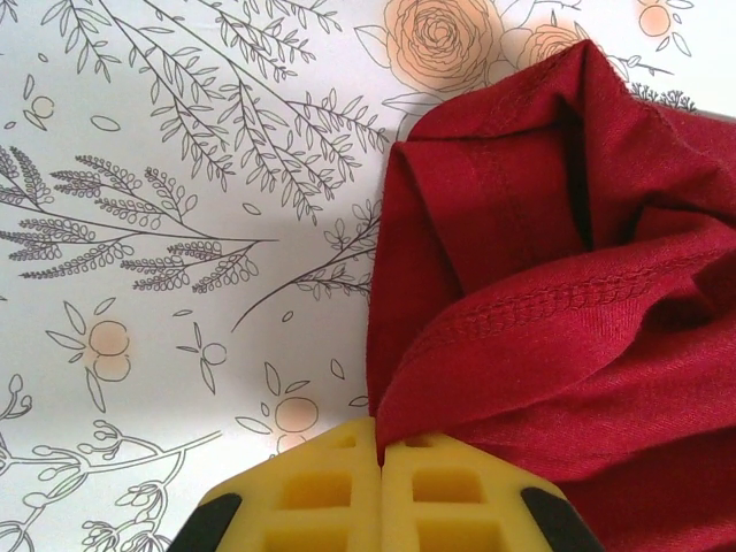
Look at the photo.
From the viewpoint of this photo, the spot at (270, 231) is thirteen centimetres away.
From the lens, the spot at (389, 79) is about fourteen centimetres away.
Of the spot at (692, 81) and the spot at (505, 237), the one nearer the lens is the spot at (505, 237).
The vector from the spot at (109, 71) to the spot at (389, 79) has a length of eight centimetres.
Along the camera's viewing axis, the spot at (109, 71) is thirteen centimetres out.
